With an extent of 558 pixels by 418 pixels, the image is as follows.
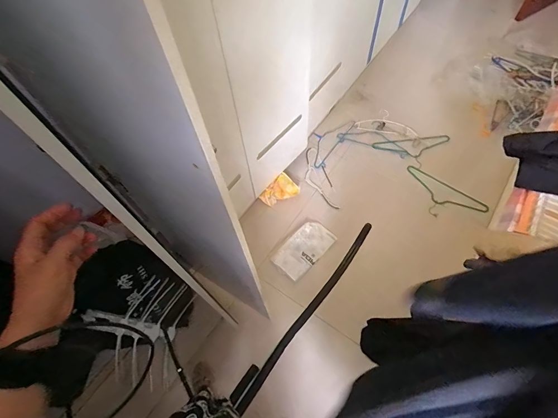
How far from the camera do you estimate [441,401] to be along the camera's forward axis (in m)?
0.505

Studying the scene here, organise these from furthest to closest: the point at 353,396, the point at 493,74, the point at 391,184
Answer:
the point at 493,74, the point at 391,184, the point at 353,396

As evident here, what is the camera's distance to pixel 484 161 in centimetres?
194.7

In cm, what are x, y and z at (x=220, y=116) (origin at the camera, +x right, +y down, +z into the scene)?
(-19.6, -30.8, 106.0)

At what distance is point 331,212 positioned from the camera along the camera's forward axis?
5.216ft

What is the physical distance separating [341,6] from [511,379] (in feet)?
4.991

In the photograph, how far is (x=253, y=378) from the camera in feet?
4.056

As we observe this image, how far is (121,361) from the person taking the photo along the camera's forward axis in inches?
48.57

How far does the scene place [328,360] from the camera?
51.76 inches

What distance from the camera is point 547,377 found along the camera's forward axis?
0.388 m

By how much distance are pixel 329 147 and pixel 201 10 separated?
113.5 cm

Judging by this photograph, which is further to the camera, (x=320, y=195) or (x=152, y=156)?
(x=320, y=195)

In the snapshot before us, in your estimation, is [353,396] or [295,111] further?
[295,111]

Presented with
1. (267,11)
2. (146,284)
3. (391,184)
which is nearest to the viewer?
(267,11)

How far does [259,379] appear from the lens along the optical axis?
4.074 ft

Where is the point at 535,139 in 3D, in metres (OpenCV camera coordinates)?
(0.857, -0.232, 1.062)

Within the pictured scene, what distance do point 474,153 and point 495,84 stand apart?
46.2 cm

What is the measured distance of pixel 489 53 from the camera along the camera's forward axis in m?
2.167

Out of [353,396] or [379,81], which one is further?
[379,81]

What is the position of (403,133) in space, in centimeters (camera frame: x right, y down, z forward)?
(70.3, -42.8, 179.9)

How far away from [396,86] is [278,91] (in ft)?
3.903

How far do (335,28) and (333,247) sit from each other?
103.1 centimetres

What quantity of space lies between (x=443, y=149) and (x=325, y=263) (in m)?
1.242
